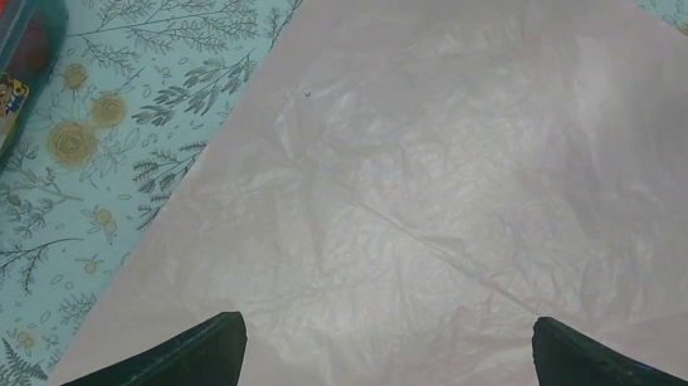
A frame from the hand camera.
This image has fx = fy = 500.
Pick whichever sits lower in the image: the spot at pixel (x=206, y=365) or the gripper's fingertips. the spot at pixel (x=206, y=365)
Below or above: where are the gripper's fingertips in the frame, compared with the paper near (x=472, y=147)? below
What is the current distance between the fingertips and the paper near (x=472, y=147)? 29.5 cm
